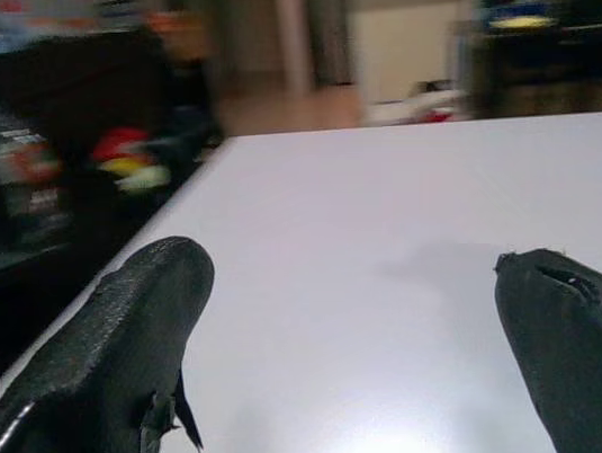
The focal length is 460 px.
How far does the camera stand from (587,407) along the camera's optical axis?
0.068 metres

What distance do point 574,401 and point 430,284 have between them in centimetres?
28.6

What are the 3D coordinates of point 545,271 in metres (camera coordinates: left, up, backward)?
(-0.046, -0.008, -0.084)

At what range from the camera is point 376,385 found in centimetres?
27.2

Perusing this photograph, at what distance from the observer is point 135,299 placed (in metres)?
0.072

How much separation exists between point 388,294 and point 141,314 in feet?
0.961

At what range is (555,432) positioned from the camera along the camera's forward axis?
0.077 metres

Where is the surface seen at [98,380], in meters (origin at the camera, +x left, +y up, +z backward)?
(0.026, -0.020, -0.060)

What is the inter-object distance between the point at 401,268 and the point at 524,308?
28.9 cm

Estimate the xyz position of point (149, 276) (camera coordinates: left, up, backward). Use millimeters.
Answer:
(26, -9, -78)

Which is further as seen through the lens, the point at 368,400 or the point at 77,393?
the point at 368,400

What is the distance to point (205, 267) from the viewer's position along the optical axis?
10.5cm

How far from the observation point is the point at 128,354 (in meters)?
0.066

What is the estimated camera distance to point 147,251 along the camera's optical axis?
0.293 feet

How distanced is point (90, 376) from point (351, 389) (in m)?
0.233

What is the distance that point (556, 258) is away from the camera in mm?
88

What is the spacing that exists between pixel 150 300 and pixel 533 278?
70 mm

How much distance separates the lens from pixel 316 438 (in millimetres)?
245

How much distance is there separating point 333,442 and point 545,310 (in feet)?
0.628
